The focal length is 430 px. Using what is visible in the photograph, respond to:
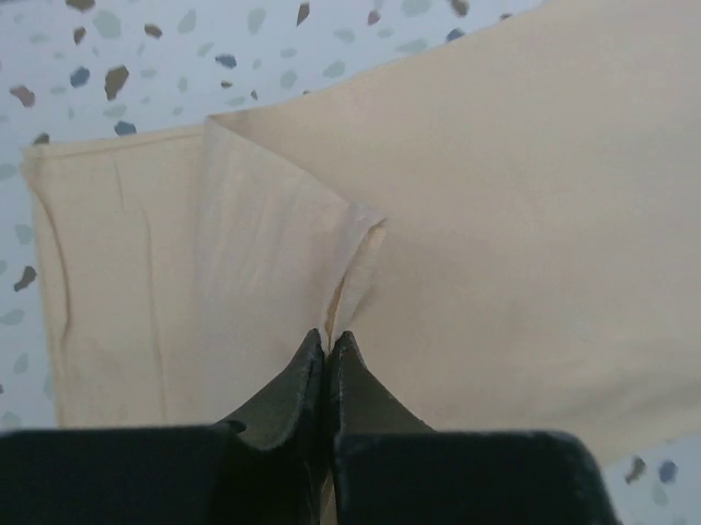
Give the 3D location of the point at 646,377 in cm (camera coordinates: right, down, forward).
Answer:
(20.0, 7.8, 29.2)

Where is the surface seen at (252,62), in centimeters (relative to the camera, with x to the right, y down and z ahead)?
(-7.6, -14.6, 30.5)

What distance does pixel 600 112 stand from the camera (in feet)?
1.01

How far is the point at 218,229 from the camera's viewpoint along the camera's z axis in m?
0.29

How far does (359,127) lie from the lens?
30.2cm

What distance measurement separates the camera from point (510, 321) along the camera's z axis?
11.47 inches

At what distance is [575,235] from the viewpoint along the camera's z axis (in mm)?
297

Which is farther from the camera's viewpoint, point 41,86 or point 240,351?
point 41,86

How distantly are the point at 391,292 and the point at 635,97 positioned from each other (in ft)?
0.75

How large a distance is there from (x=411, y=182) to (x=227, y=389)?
188 mm

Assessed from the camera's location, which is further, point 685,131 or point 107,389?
point 685,131

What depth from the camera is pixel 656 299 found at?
0.30 metres

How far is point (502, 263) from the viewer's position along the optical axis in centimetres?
29.4

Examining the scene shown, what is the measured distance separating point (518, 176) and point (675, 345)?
0.16m

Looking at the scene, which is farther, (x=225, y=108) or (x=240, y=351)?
(x=225, y=108)

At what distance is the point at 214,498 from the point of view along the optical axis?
0.03 metres

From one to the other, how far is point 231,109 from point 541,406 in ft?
0.98

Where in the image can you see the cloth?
[351, 234]
